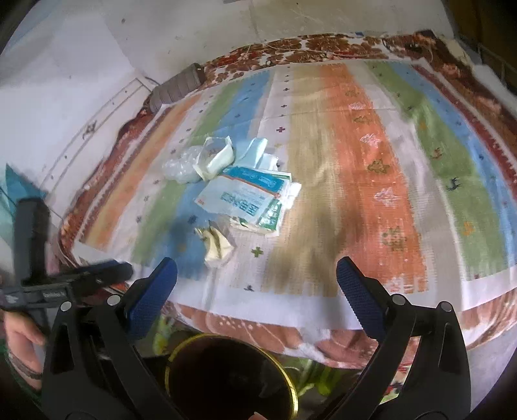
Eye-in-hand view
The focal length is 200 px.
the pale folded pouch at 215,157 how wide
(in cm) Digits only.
8.9

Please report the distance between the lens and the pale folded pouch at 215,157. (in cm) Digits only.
35.8

